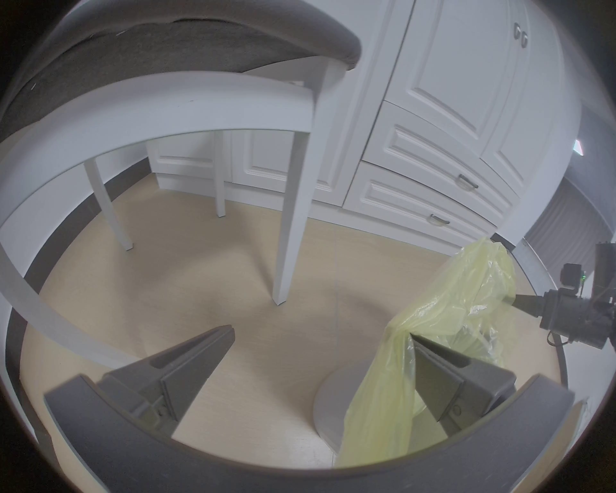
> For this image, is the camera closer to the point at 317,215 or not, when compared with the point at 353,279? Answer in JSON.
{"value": false}
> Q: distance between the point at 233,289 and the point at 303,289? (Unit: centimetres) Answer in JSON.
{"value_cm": 17.4}
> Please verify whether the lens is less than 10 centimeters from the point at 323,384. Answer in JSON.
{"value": false}
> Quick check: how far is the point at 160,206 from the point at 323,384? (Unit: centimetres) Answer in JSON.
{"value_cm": 77.6}
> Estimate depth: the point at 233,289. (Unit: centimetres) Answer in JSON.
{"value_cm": 37.1}
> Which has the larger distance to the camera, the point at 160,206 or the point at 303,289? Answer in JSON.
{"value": "point at 160,206"}
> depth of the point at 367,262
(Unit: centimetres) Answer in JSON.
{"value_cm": 53.8}
